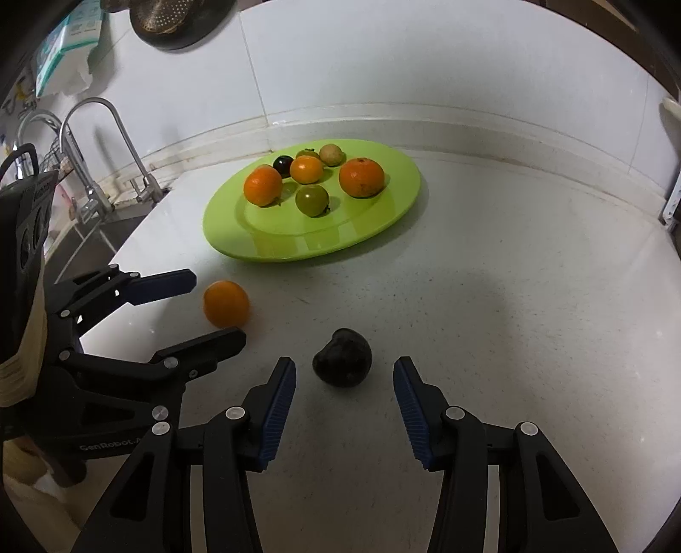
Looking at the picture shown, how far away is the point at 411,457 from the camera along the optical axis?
10.8 centimetres

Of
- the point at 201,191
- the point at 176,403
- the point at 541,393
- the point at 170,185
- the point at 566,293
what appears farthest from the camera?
the point at 170,185

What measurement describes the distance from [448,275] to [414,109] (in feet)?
0.782

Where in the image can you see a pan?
(178, 21)

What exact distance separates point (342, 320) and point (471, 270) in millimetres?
98

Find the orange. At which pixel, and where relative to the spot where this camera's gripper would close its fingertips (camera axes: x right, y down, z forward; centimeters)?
[225,303], offset (-7.5, -3.0, 2.1)

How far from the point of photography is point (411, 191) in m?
0.204

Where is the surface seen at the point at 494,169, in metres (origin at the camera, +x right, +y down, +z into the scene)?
(0.183, -0.149, 0.255)

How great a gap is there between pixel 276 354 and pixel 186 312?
0.303 ft

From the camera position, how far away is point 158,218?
0.299 meters

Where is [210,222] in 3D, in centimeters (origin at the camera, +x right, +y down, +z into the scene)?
(-12.9, -6.8, 22.3)

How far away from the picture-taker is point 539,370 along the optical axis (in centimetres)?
12.1

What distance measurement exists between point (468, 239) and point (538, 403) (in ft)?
0.439

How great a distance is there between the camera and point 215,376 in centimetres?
14.8

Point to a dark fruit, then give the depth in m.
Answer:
(342, 363), 0.122 m

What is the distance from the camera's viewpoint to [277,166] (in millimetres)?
263

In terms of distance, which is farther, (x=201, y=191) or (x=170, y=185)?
(x=170, y=185)

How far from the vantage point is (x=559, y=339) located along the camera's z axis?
0.129m

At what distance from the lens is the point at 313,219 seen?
21.9 cm

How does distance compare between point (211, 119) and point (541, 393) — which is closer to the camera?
point (541, 393)
